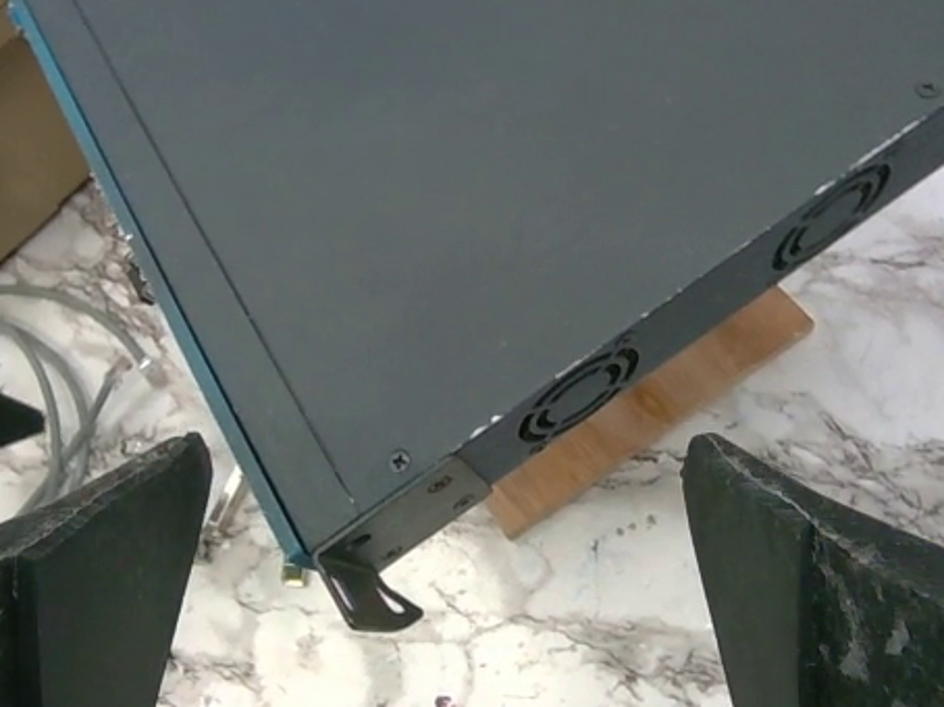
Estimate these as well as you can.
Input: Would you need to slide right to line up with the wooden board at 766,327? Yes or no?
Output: yes
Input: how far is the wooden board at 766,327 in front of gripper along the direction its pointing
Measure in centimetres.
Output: 23.9 cm
